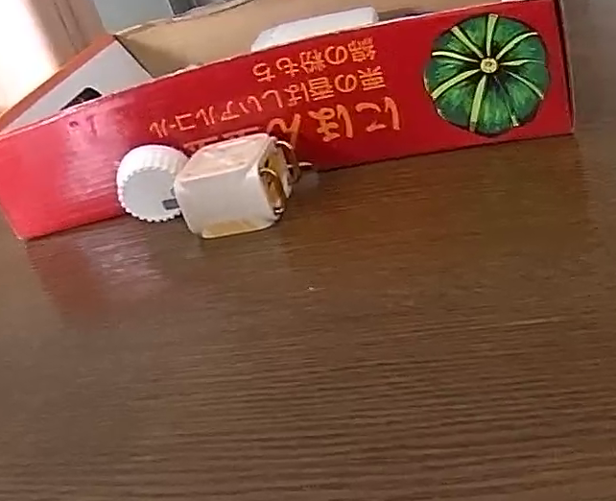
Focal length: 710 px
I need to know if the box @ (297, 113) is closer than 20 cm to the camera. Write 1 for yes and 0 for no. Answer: 0
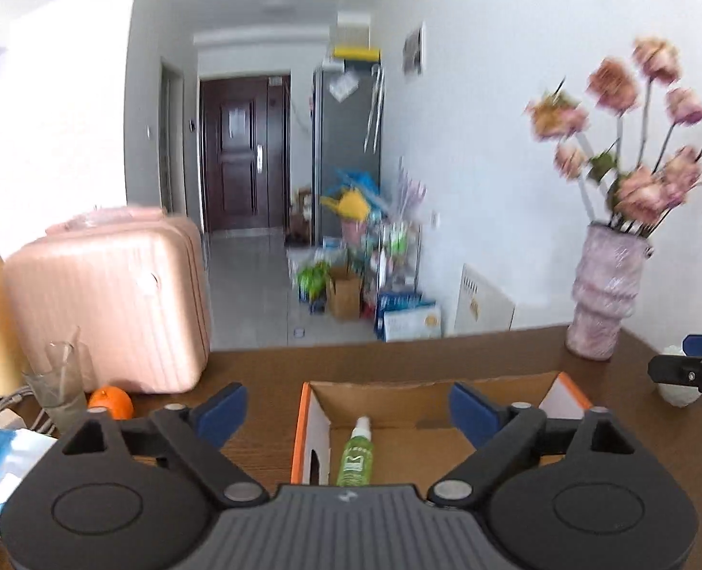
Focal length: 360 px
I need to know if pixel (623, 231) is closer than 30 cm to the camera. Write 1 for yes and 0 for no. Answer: 0
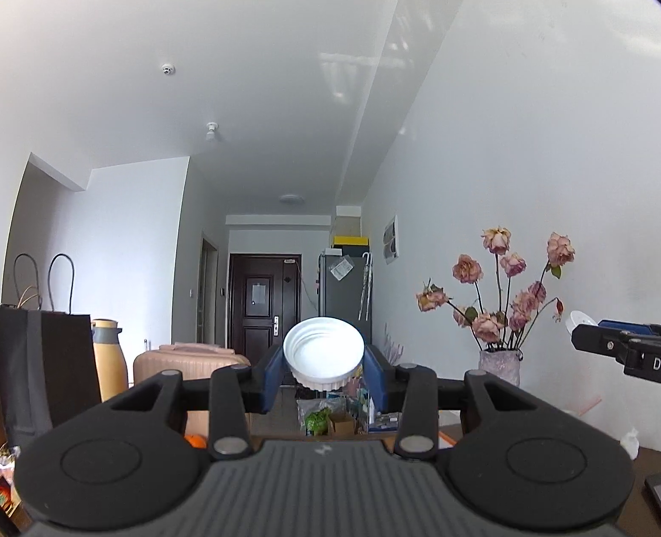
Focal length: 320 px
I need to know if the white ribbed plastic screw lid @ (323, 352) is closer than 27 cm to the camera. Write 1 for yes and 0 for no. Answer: 1
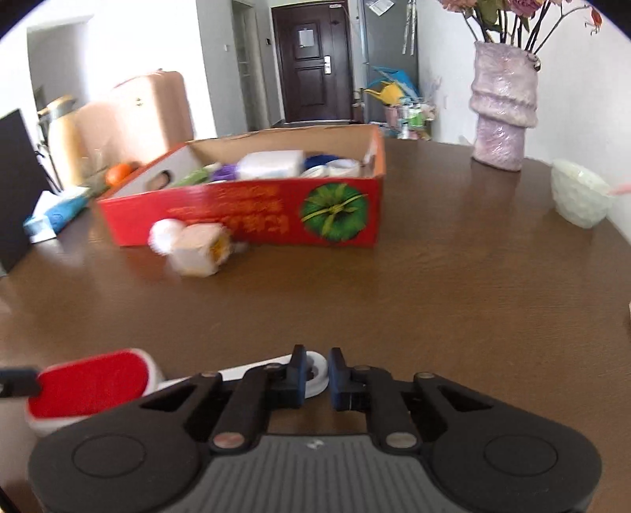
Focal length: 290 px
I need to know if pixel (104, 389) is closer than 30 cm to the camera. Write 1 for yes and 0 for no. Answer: 1
